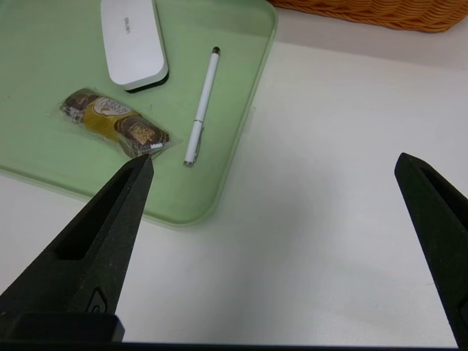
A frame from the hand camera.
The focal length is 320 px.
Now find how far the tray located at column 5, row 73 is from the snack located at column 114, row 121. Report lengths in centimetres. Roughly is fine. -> Straight-line distance, the snack to the tray: 21 cm.
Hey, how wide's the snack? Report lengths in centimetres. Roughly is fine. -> The real-world width of the snack is close to 4 cm.
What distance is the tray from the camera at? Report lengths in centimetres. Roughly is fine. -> The tray appears at a camera distance of 39 cm.
